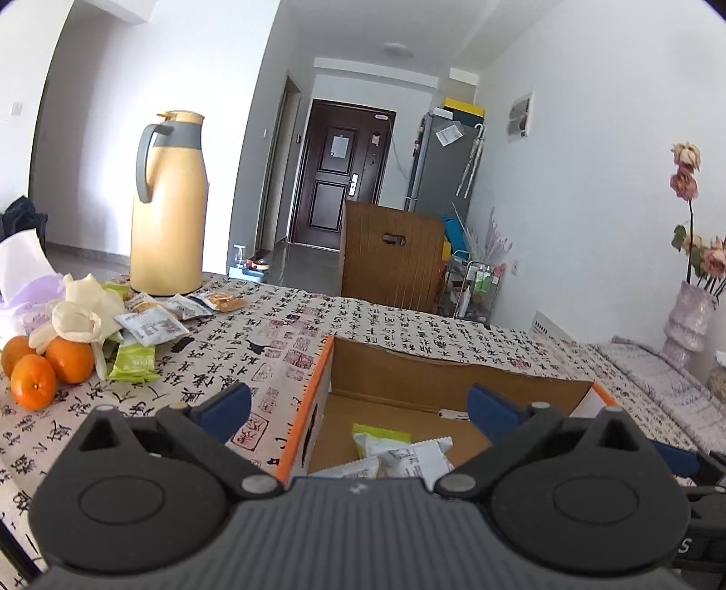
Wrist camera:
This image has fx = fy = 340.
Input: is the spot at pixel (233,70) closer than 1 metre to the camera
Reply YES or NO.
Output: NO
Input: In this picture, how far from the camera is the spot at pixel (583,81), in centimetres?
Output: about 117.0 centimetres
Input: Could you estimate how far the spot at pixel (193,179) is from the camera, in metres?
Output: about 0.484 metres
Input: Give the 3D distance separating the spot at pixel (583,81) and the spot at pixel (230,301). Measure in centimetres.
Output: about 187.6 centimetres
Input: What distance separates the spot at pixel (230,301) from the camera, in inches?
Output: about 20.5 inches
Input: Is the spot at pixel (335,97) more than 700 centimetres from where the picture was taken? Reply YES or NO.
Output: NO
